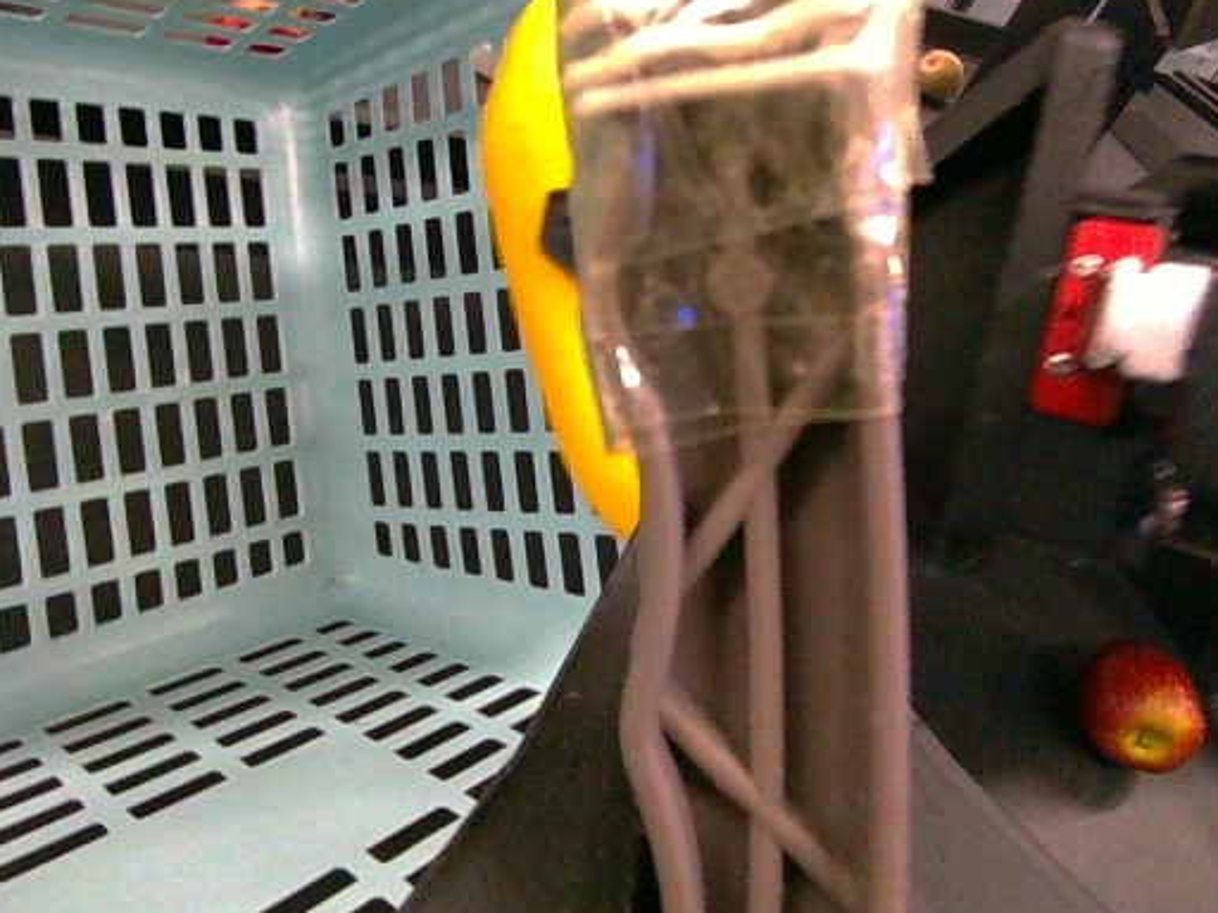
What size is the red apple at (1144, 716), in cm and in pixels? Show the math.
Real span ~ 8.3 cm
Edge pixels: (1144, 645), (1144, 771)
Apparent span = 771 - 645 = 126 px
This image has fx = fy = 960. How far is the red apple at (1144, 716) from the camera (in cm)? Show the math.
Distance = focal length * real span / apparent span = 960 * 8.3 / 126 = 63.2 cm
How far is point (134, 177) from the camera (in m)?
0.32
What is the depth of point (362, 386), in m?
0.39
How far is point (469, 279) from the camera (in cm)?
30.0
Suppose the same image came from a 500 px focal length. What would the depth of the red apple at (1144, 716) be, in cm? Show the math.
Distance = focal length * real span / apparent span = 500 * 8.3 / 126 = 32.9 cm
